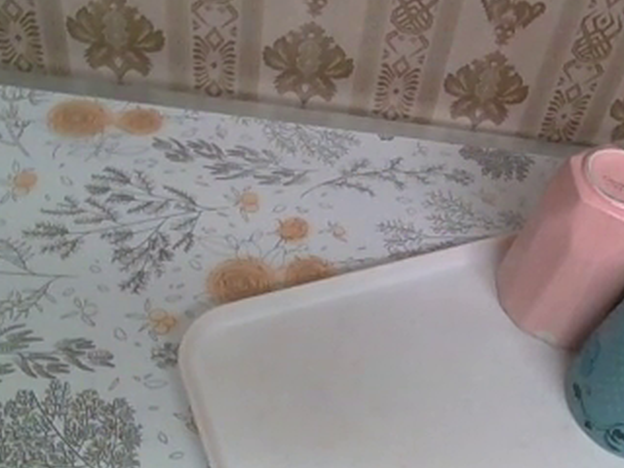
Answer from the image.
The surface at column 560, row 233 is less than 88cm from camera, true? yes
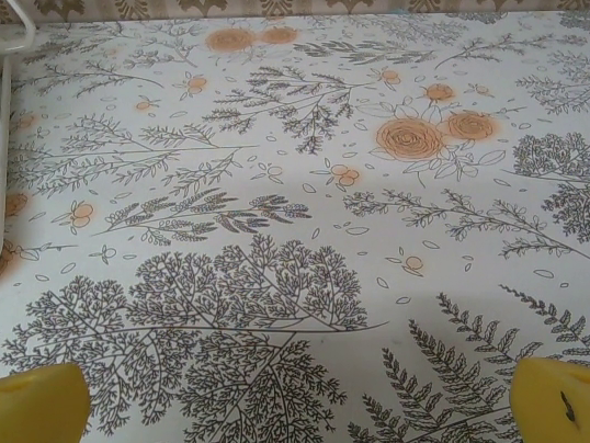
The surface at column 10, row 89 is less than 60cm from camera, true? yes
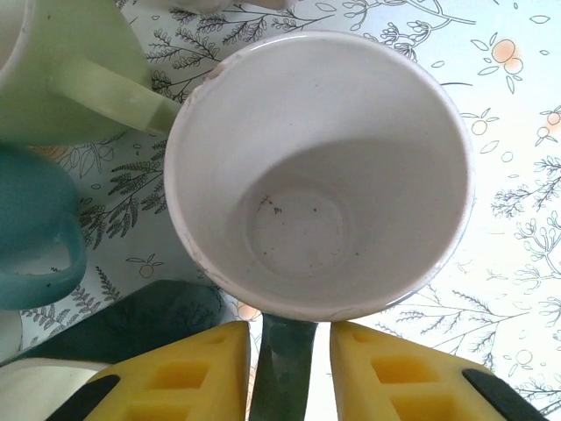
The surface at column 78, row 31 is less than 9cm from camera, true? no
